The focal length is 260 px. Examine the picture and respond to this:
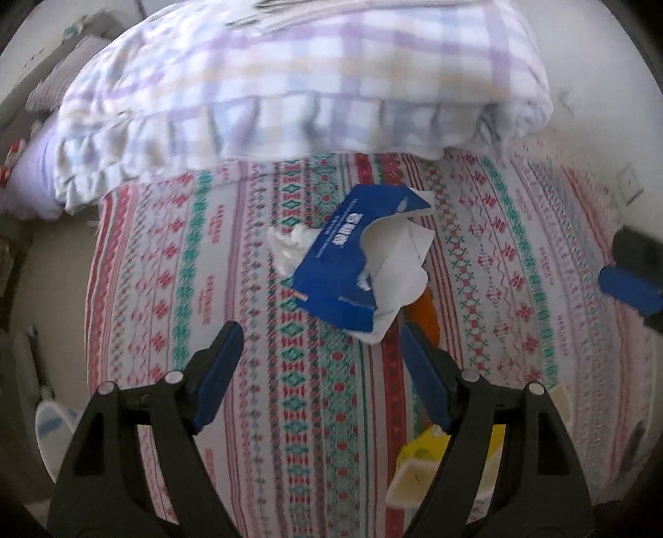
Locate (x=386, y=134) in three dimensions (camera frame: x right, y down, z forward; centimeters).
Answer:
(5.7, -11.1, 19.7)

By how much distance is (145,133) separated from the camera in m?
0.181

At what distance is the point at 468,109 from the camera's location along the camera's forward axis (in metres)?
0.160

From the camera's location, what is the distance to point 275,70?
15.1 centimetres

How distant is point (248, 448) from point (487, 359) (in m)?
0.178

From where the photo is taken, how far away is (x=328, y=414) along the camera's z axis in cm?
14.3

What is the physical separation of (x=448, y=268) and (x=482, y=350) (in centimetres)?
6.7

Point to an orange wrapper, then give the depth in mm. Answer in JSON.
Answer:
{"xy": [423, 315], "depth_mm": 164}

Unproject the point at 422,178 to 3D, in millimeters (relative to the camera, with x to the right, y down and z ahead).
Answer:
(94, -76, 212)

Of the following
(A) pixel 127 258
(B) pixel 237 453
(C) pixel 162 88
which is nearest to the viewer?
(B) pixel 237 453

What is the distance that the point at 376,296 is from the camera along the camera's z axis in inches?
5.54

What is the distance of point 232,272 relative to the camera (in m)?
0.190

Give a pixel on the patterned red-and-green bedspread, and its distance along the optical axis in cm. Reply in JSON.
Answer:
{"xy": [249, 373], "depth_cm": 15.8}

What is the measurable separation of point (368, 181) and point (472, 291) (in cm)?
12.7

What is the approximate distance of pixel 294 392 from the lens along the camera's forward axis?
0.151 meters

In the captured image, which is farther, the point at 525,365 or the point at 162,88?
the point at 162,88

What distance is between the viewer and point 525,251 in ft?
0.568

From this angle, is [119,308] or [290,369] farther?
[119,308]

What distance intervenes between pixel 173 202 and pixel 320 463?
0.861 ft
